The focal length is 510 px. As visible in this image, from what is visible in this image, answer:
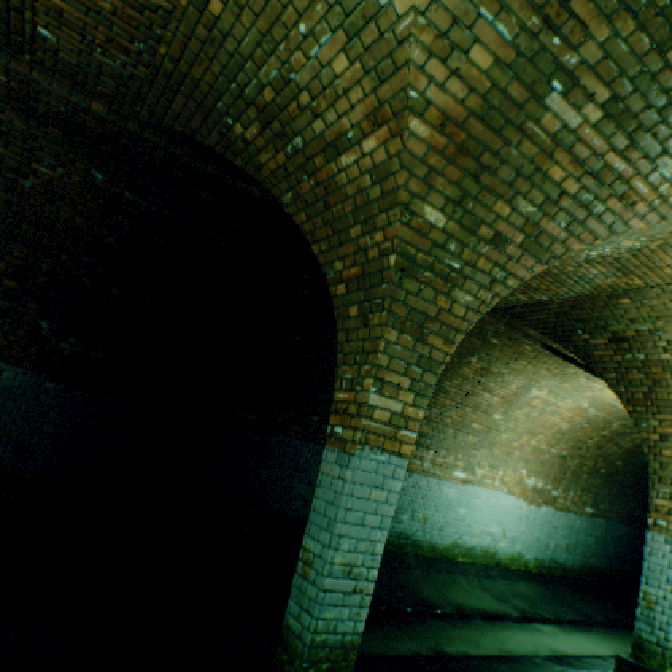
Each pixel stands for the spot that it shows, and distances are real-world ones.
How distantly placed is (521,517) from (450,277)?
32.4ft

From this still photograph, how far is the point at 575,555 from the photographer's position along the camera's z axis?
492 inches

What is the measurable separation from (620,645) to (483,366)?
623 centimetres

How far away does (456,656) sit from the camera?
6118 mm

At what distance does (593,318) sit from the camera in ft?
20.8

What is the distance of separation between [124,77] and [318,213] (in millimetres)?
2068

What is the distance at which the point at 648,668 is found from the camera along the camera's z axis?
5.50 meters

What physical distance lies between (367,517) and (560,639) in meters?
7.78

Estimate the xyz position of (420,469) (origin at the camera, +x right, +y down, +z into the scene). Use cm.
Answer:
(175, 275, 1003)

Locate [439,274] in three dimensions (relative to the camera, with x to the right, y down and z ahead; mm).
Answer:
(745, -419, 3603)

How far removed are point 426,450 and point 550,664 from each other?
14.3 ft

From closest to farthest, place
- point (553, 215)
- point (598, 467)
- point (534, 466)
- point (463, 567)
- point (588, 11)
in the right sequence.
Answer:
point (588, 11)
point (553, 215)
point (463, 567)
point (534, 466)
point (598, 467)

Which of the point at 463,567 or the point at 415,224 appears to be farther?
the point at 463,567

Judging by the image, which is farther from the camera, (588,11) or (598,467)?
(598,467)

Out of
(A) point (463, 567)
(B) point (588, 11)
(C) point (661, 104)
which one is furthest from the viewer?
(A) point (463, 567)

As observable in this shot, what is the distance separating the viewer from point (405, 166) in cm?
319

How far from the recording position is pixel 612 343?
6.41 metres

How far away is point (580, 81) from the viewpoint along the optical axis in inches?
117

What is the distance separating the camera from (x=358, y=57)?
10.2 feet

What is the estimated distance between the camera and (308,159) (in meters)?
3.95

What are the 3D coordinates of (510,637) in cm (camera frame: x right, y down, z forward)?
(299, 515, 800)

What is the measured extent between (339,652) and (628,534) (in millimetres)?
13957
